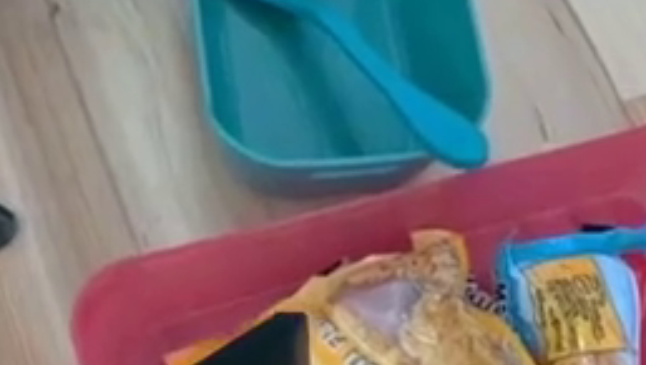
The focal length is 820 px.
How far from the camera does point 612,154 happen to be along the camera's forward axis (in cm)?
30.7

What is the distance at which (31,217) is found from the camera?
32.3cm

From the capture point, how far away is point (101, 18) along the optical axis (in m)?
0.357

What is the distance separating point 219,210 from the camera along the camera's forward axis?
334 mm

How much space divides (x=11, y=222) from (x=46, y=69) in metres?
0.066

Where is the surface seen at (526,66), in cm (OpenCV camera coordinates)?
(9.7, -5.5, 38.1)

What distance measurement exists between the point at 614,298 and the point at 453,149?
0.082 m

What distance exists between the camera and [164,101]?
13.70 inches

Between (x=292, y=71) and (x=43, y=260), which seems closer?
(x=43, y=260)

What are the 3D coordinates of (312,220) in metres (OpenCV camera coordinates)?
(-0.002, 0.012, 0.268)

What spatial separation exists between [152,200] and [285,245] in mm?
78

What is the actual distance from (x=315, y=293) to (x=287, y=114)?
87 mm

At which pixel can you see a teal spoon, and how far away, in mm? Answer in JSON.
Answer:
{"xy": [353, 46], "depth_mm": 320}

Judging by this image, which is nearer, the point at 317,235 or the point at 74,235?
the point at 317,235

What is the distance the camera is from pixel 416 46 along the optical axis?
35.6cm

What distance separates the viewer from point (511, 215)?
311 millimetres

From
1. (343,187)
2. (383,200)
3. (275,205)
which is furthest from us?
(275,205)

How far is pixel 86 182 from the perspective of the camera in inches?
13.04
